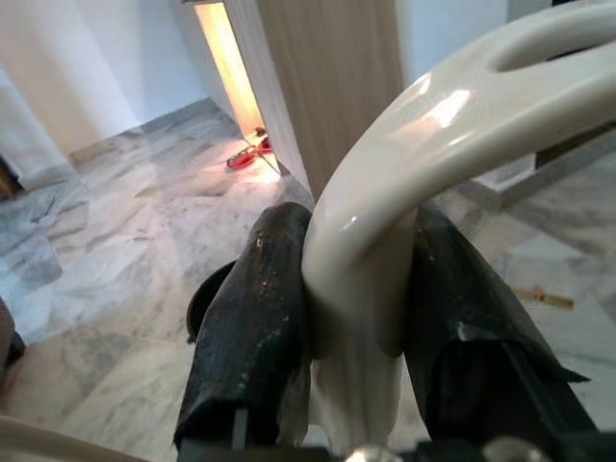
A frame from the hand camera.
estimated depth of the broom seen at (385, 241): 5.9cm
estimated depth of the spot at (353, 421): 9.1cm
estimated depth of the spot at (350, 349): 7.3cm
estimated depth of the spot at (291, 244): 6.9cm
